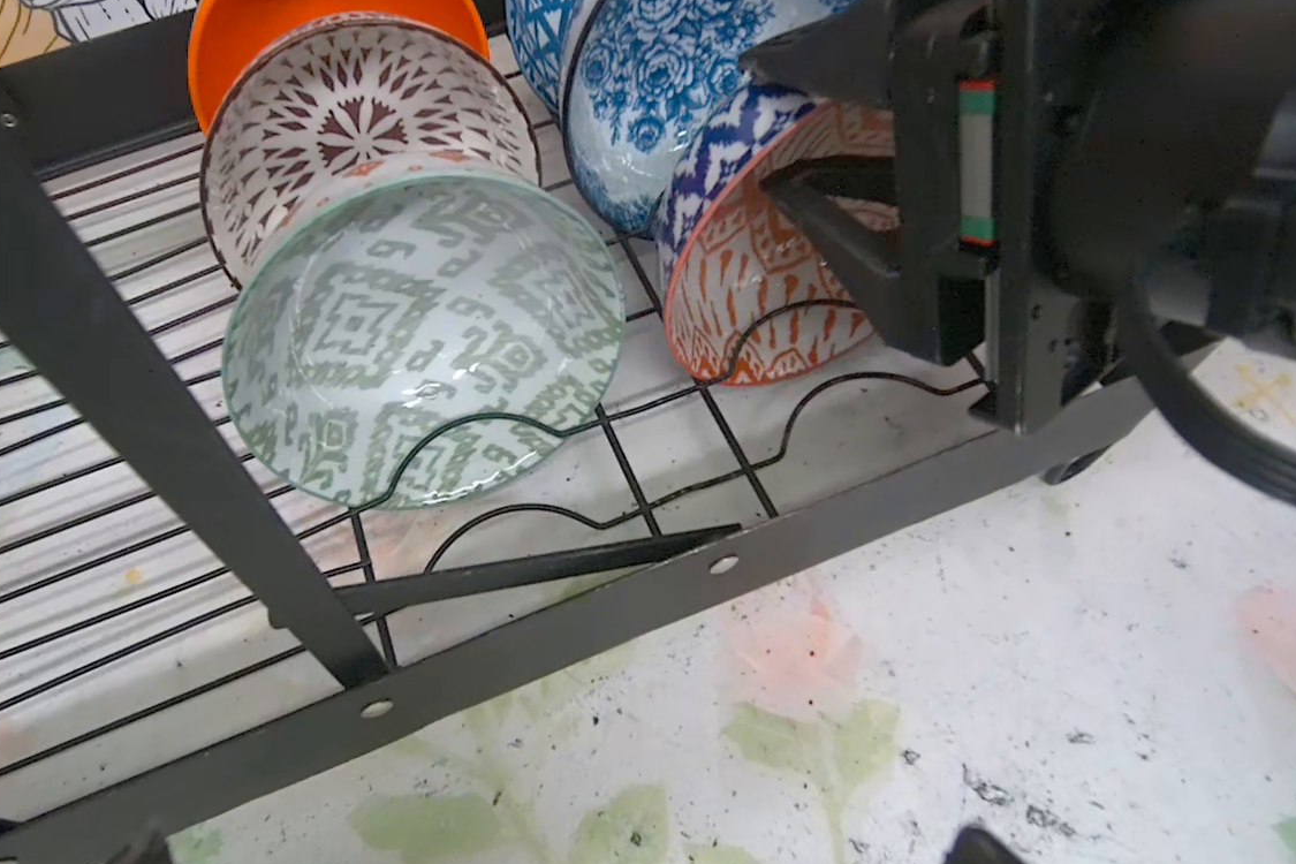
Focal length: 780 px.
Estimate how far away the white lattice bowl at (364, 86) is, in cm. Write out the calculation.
Physical size ≈ 10.3 cm
Opposite edges: (202, 182), (498, 73)
Apparent size = √((498 - 202)² + (182 - 73)²) = 315 px
Distance = focal length · physical size / apparent size = 780 · 10.3 / 315 = 25.5 cm
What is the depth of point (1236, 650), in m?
0.24
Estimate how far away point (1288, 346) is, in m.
0.13
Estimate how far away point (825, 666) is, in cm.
24.8
